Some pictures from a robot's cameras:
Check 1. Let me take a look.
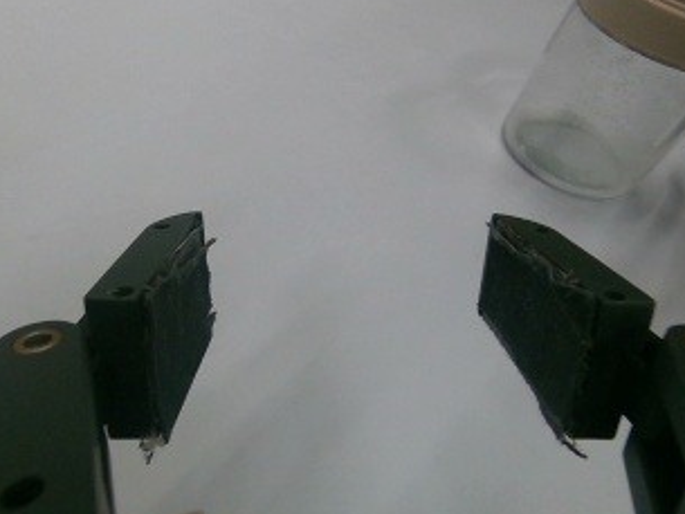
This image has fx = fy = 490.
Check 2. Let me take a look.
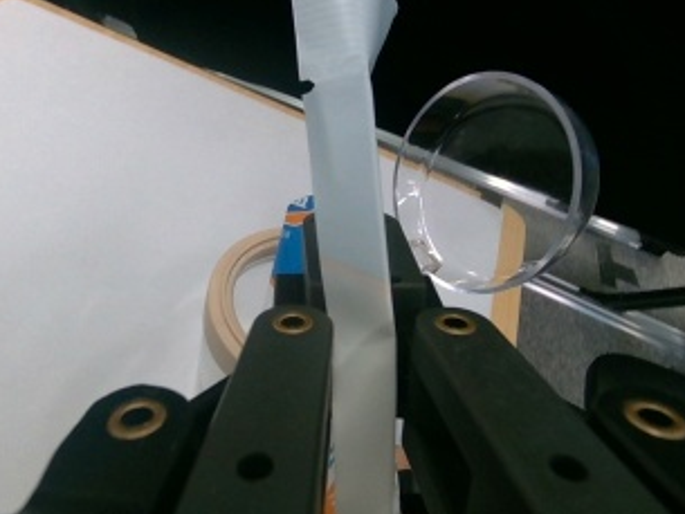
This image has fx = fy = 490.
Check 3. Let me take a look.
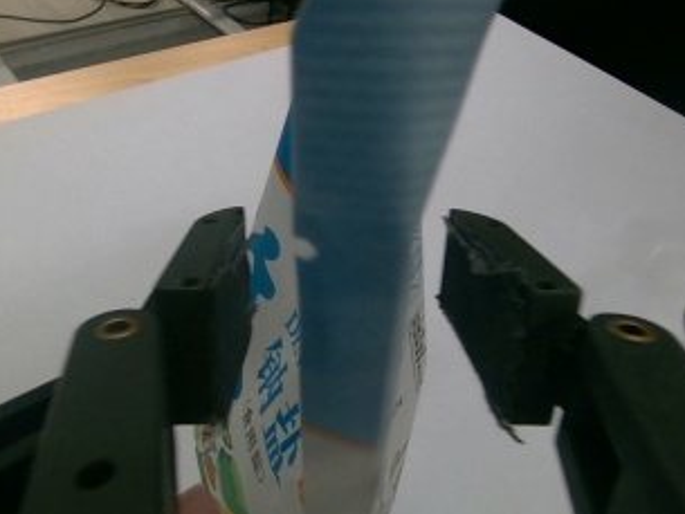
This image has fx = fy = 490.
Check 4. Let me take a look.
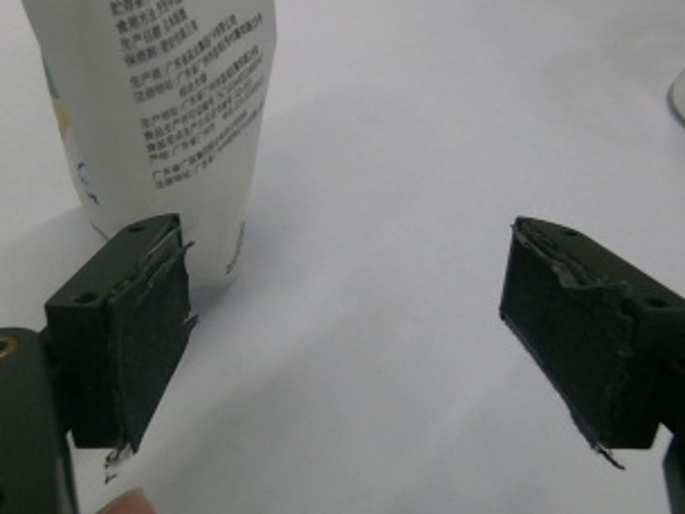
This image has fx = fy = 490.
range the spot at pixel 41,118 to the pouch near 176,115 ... 13.3 centimeters
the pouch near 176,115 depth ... 10.1 centimeters
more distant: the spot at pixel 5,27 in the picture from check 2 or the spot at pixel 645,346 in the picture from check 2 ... the spot at pixel 645,346 in the picture from check 2
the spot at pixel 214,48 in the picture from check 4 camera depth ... 10.6 centimeters
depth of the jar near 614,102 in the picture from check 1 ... 22.4 centimeters
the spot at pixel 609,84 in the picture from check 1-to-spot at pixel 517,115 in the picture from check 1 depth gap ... 5.0 centimeters
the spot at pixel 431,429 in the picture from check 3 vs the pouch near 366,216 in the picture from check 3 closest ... the pouch near 366,216 in the picture from check 3
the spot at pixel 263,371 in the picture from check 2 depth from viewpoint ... 6.6 centimeters
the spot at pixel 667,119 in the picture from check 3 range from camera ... 48.6 centimeters
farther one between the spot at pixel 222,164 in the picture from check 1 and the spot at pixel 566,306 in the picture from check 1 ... the spot at pixel 222,164 in the picture from check 1
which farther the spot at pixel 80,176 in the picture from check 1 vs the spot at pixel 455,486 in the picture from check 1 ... the spot at pixel 80,176 in the picture from check 1
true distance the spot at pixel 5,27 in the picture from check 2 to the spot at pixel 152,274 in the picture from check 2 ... 31.0 centimeters
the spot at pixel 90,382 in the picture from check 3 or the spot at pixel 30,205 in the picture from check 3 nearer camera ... the spot at pixel 90,382 in the picture from check 3
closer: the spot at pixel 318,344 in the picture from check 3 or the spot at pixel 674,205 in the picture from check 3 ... the spot at pixel 318,344 in the picture from check 3
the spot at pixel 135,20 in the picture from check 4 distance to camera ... 8.5 centimeters
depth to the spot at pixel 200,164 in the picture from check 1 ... 21.9 centimeters
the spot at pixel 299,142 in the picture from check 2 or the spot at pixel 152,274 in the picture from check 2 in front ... the spot at pixel 152,274 in the picture from check 2
